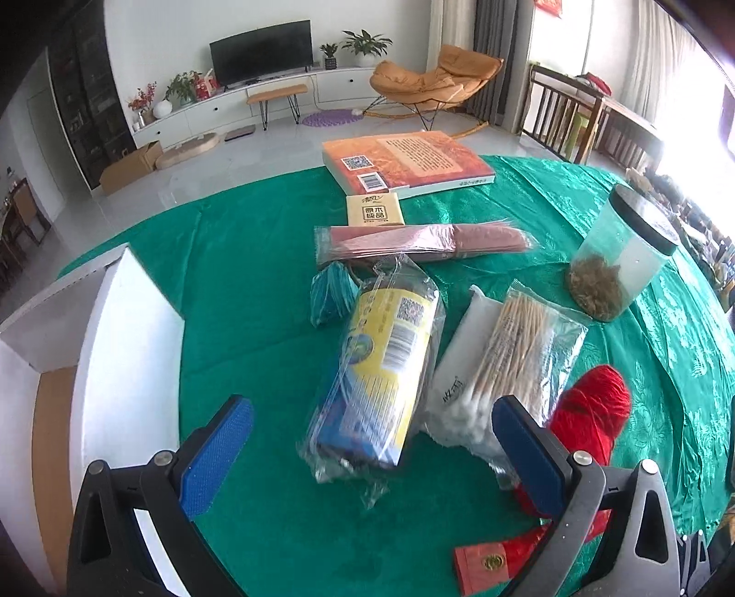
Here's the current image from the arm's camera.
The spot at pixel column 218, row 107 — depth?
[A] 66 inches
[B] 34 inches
[A] 66 inches
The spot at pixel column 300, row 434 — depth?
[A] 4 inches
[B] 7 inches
[B] 7 inches
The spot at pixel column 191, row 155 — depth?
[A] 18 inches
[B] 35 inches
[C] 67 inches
[C] 67 inches
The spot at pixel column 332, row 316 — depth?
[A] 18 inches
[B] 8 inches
[B] 8 inches
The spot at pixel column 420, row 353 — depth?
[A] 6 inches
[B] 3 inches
[A] 6 inches
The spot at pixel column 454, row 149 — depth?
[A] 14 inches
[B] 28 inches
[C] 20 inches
[A] 14 inches
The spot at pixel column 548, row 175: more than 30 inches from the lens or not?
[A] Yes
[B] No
[B] No
